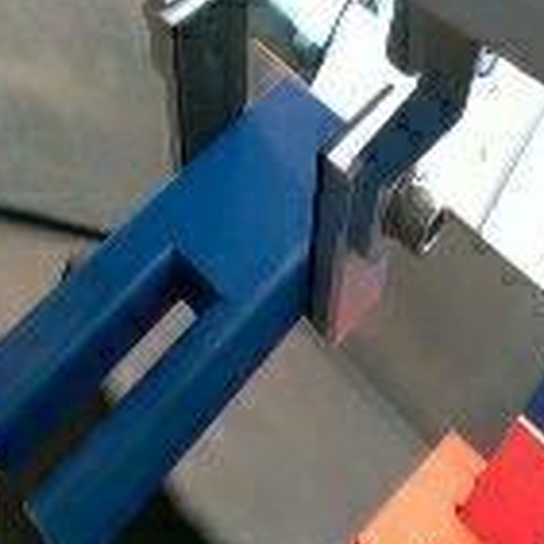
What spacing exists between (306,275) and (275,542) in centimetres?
19.9

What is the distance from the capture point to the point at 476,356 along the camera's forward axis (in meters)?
0.556

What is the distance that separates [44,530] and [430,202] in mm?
82

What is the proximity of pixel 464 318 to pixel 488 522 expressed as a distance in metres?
0.271

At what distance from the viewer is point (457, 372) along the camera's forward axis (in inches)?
21.99

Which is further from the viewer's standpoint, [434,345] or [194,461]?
[434,345]

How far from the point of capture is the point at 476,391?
549mm

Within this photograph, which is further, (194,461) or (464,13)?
(194,461)

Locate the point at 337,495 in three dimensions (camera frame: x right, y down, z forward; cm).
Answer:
(4.2, 10.7, 37.8)

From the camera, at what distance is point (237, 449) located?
0.343 m

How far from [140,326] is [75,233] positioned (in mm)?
323

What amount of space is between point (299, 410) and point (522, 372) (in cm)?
22.6

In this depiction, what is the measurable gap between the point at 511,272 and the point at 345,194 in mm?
498

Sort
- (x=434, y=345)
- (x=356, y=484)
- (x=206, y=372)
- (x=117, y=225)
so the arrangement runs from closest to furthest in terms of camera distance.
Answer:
(x=206, y=372) < (x=356, y=484) < (x=117, y=225) < (x=434, y=345)

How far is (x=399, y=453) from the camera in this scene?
50.3 cm

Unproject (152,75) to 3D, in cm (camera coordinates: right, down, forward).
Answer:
(-10.4, -12.7, 52.8)

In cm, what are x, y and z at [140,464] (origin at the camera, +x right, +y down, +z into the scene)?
(-2.4, 2.6, 10.7)

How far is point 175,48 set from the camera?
0.435 ft

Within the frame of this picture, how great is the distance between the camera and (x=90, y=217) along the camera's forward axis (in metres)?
0.437

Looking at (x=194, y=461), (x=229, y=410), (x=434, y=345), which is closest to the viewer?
(x=194, y=461)

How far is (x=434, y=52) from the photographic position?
0.106 m

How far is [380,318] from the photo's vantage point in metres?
0.596

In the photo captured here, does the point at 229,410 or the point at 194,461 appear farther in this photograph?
the point at 229,410
